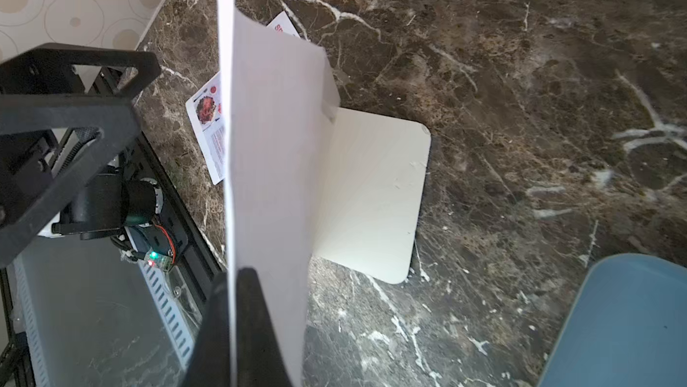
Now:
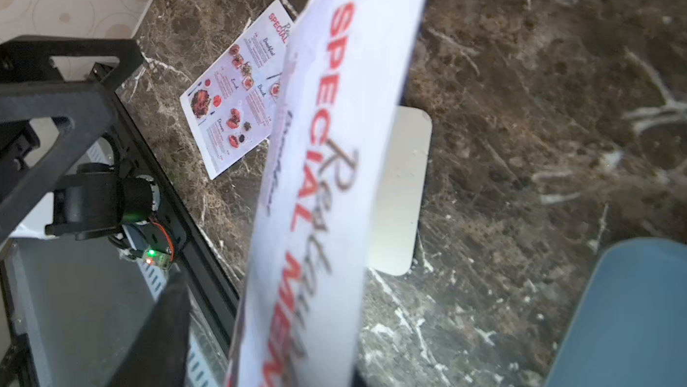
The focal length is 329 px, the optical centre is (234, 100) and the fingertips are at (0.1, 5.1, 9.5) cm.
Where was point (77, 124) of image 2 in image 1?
[106, 134]
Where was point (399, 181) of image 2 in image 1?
[398, 192]
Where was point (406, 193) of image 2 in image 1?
[404, 203]
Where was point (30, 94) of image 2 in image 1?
[66, 105]
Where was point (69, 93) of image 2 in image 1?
[100, 106]
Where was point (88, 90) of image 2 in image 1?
[118, 104]
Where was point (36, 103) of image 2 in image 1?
[71, 114]
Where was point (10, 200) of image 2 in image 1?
[41, 201]
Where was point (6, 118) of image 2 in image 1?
[44, 126]
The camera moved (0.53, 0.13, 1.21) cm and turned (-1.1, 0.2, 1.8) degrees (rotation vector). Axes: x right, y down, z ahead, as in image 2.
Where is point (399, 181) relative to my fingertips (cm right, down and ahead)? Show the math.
In image 1: (398, 192)
Lens distortion: small
Without the rotation = (398, 192) rotated by (1.1, -0.2, -1.8) degrees = (398, 180)
Parallax in x = 398 - 399 = -1 px, too small to triangulate
Estimated depth ≈ 31.2 cm
Right of the camera ≈ 15.7 cm
Down from the camera ≈ 7.1 cm
Offset = (right, down, depth) - fingertips = (15.7, 7.1, 31.2) - (0.1, 5.1, 9.5) = (15.6, 2.0, 21.7) cm
Would closing now pinch that exact spot? no
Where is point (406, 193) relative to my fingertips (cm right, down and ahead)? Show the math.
In image 1: (404, 203)
Lens distortion: small
Without the rotation = (404, 203) rotated by (1.1, -0.2, -1.8) degrees = (405, 191)
Parallax in y = 191 - 193 = -2 px, too small to triangulate
Estimated depth ≈ 30.8 cm
Right of the camera ≈ 16.1 cm
Down from the camera ≈ 8.1 cm
Offset = (right, down, depth) - fingertips = (16.1, 8.1, 30.8) - (0.1, 5.1, 9.5) = (16.0, 3.0, 21.3) cm
Would closing now pinch that exact spot? no
